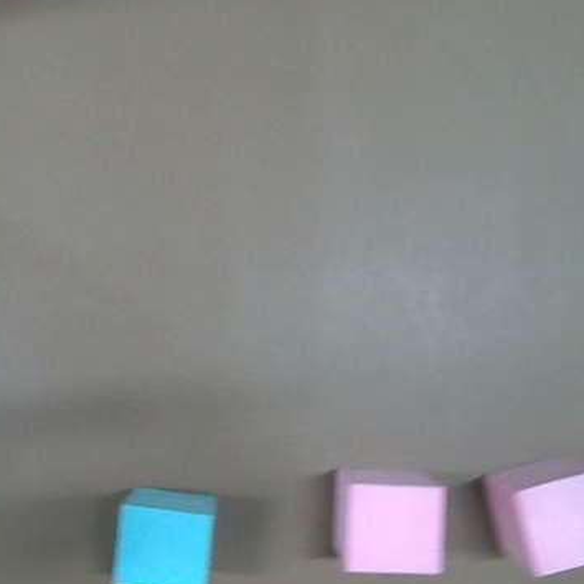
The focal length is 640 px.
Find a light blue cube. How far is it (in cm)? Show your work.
Position in the image: (165, 545)
Edges: (113, 536), (212, 548)
Span in pixels = √((212 − 113)² + (548 − 536)²) = 100 px
Physical span ≈ 6.6 cm
Depth = focal length × physical span ÷ span in pixels = 640 × 6.6 ÷ 100 = 42.2 cm
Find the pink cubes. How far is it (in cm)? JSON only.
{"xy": [390, 520], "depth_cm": 42.1}
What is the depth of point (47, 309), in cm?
48.5
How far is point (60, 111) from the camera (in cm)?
47.8
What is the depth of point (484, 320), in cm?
46.9
